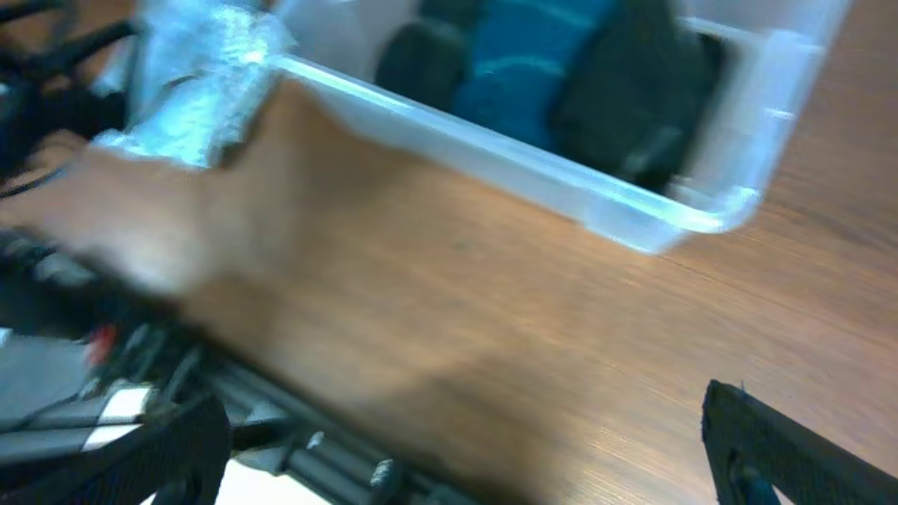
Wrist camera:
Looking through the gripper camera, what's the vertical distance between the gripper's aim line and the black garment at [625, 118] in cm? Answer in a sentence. On the wrist cam picture, the black garment at [625, 118] is away from where the fingers aim, vertically, by 2.1 cm up.
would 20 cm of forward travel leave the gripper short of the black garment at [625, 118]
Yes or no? Yes
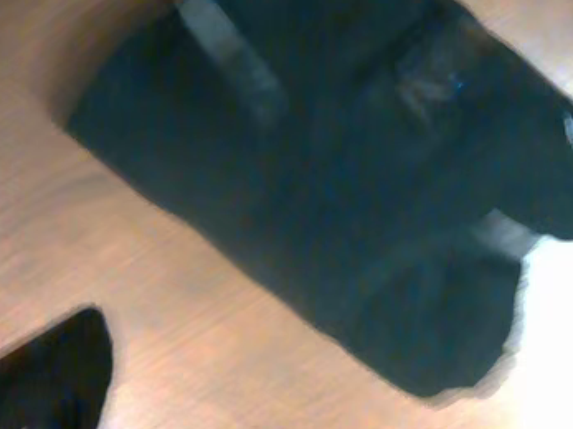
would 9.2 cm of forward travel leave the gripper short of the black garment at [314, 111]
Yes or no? Yes
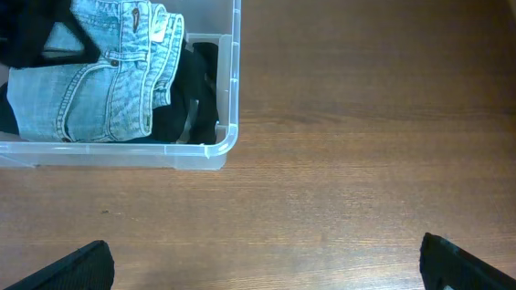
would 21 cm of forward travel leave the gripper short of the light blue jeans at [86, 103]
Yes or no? Yes
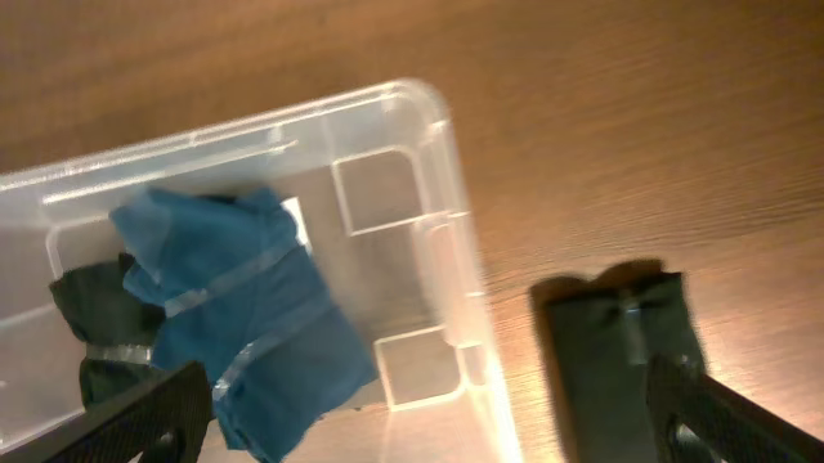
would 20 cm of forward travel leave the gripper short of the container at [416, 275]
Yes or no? Yes
